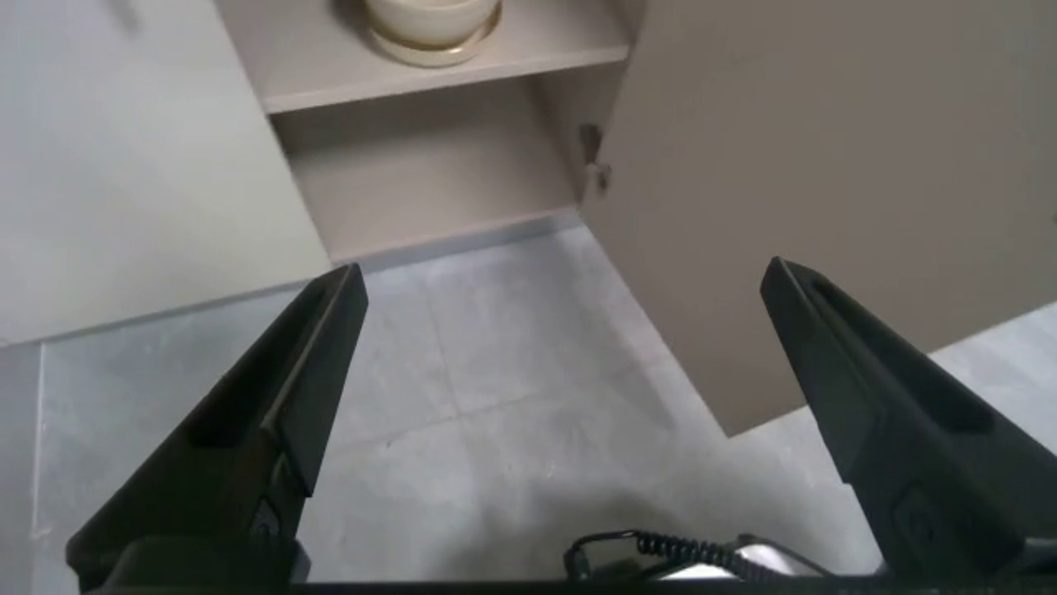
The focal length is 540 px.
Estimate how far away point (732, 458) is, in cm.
80.3
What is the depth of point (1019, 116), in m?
0.29
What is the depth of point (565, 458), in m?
0.78
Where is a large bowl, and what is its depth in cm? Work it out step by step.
Position in the image: (435, 23)
Edge pixels: (375, 23), (483, 23)
Apparent size = 483 − 375 = 108 px
Real size ≈ 9.9 cm
Distance = focal length × real size / apparent size = 540 × 9.9 / 108 = 49.5 cm
